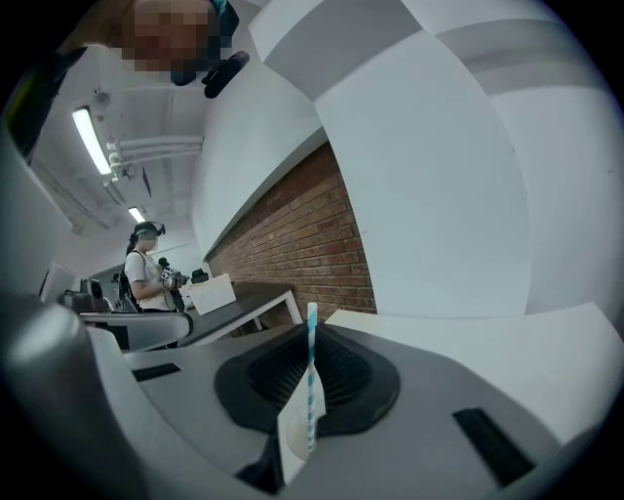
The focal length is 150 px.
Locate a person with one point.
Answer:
(144, 274)

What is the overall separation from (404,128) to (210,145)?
6.313ft

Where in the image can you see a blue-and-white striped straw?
(310,376)

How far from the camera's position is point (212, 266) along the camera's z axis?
357.3 cm

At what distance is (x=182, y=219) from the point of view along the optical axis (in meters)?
3.730

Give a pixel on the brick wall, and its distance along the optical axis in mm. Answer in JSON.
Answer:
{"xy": [312, 235], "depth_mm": 781}

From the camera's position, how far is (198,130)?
4.826 ft

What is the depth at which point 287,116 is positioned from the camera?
1.651ft

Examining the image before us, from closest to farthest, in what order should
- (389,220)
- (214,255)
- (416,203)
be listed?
(416,203), (389,220), (214,255)

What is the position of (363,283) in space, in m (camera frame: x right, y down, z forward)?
(0.230, 0.166, 0.643)

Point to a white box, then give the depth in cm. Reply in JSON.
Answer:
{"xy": [210, 292], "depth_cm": 91.0}

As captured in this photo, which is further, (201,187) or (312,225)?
(201,187)

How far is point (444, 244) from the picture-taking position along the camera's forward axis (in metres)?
0.256

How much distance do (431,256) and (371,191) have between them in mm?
209

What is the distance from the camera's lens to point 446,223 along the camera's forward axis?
0.244 meters

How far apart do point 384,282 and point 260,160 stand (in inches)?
31.76

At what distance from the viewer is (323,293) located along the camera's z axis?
0.843 m

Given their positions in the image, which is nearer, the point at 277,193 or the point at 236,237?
the point at 277,193

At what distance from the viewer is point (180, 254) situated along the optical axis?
3.666 metres

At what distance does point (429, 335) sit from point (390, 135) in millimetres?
481

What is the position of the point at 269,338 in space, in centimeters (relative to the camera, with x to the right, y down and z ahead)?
(-2.8, 5.8, 8.4)
